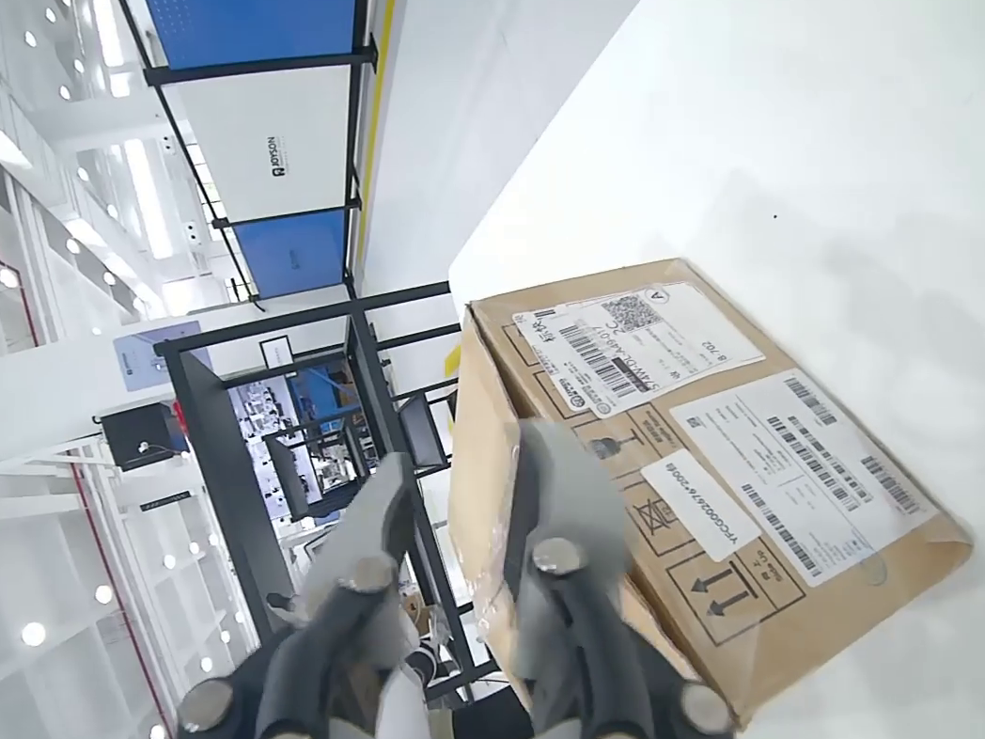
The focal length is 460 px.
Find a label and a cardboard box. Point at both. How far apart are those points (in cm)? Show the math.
Label: at (804, 469), depth: about 21.9 cm
Cardboard box: at (778, 531), depth: about 20.0 cm
Gap across the image: about 3.7 cm
Depth gap = 21.9 - 20.0 = 1.9 cm
Total distance = sqrt(gap across the image^2 + depth gap^2) = sqrt(3.7^2 + 1.9^2) = 4.2 cm
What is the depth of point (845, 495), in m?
0.213
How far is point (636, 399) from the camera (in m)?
0.234
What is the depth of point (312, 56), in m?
2.235
